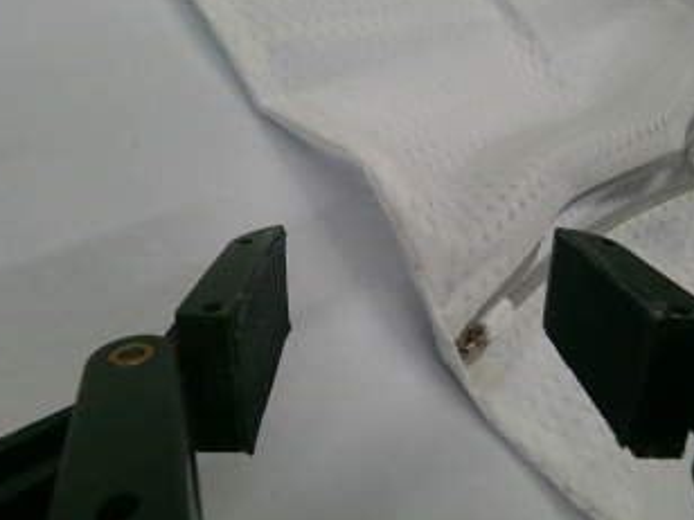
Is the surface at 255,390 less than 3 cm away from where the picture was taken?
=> No.
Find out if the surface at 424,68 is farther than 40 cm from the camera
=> No.
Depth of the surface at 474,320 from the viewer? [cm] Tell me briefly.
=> 15.0 cm.
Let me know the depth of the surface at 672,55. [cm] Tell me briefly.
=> 24.8 cm.
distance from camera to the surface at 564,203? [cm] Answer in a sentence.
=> The depth is 17.9 cm.
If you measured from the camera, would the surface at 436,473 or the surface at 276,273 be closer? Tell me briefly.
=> The surface at 276,273, by the look of it.
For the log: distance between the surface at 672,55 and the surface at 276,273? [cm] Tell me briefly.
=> 26.5 cm
